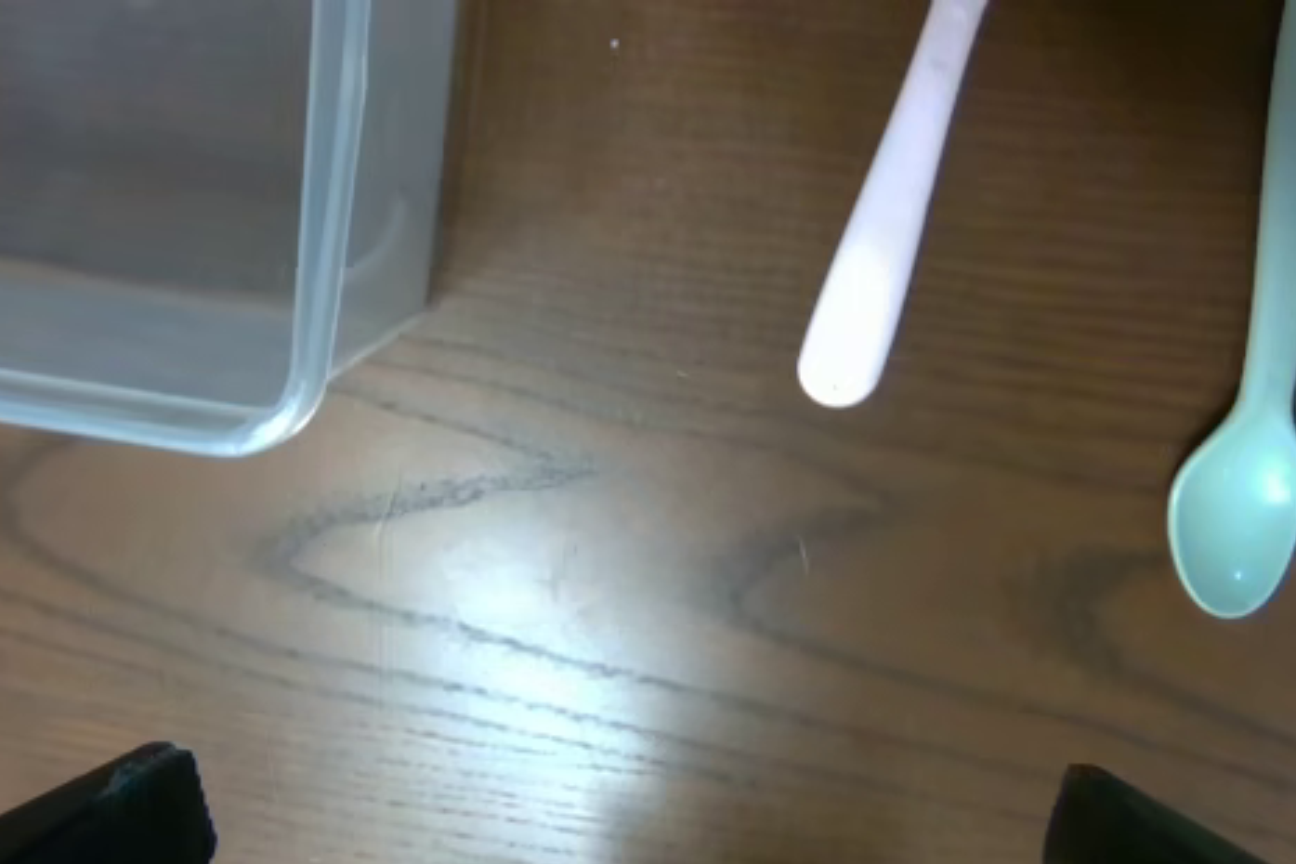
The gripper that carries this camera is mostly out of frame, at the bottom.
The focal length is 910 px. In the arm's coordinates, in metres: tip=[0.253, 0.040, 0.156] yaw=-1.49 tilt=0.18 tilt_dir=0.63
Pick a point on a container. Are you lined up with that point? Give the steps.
Container: at (85, 196)
Going straight down, the gripper lands at: (672, 458)
Offset right in the picture ~ -0.167 m
Offset up in the picture ~ 0.072 m
Picture right, in the arm's axes = (cos(yaw), sin(yaw)) = (cos(-1.49), sin(-1.49)) = (0.081, -0.997)
Picture up, in the arm's axes = (-sin(yaw), cos(yaw)) = (0.997, 0.081)
Move = offset right * picture right + offset up * picture up = -0.167 * (0.081, -0.997) + 0.072 * (0.997, 0.081) = (0.058, 0.172) m
Target = tip + move = (0.253, 0.040) + (0.058, 0.172) = (0.311, 0.212) m
Length of the move = sqrt(0.058**2 + 0.172**2) = 0.182 m
Lined up (within 0.02 m)? 0.182 >= 0.02, so no
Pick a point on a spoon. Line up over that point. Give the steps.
Spoon: at (1238, 503)
Going straight down, the gripper lands at: (672, 458)
Offset right in the picture ~ 0.148 m
Offset up in the picture ~ -0.004 m
Picture right, in the arm's axes = (cos(yaw), sin(yaw)) = (cos(-1.49), sin(-1.49)) = (0.081, -0.997)
Picture up, in the arm's axes = (-sin(yaw), cos(yaw)) = (0.997, 0.081)
Move = offset right * picture right + offset up * picture up = 0.148 * (0.081, -0.997) + (-0.004) * (0.997, 0.081) = (0.008, -0.148) m
Target = tip + move = (0.253, 0.040) + (0.008, -0.148) = (0.261, -0.108) m
Length of the move = sqrt(0.008**2 + (-0.148)**2) = 0.148 m
Already lined up (within 0.02 m)? 0.148 >= 0.02, so no
